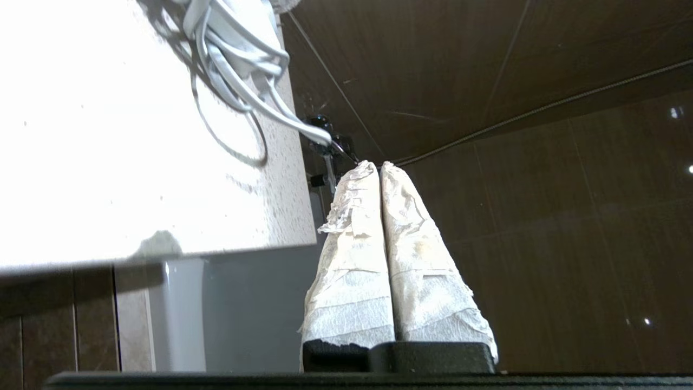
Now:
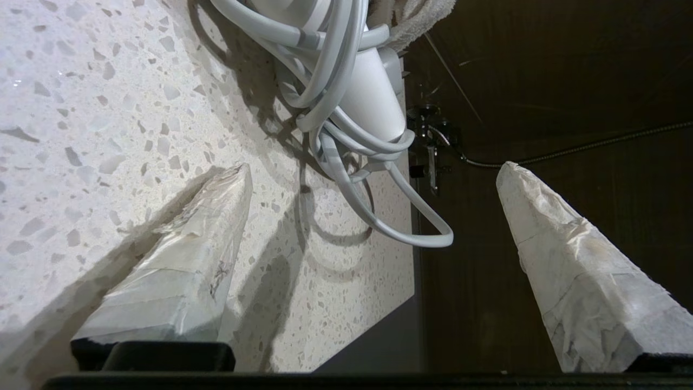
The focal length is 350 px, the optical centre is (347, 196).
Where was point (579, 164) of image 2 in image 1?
[456, 171]
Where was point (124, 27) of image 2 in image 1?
out of view
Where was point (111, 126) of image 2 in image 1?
out of view
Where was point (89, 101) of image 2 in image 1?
out of view
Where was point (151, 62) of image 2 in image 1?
out of view
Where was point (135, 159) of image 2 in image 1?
out of view
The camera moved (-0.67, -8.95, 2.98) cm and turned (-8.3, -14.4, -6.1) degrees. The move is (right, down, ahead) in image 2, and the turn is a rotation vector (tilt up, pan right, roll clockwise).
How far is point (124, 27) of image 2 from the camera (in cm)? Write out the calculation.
Same point in image 1: out of view, so can't triangulate
Depth by eye ≈ 9.8 cm
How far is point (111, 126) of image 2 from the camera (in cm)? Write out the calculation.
Same point in image 1: out of view, so can't triangulate
Depth by eye ≈ 9.4 cm
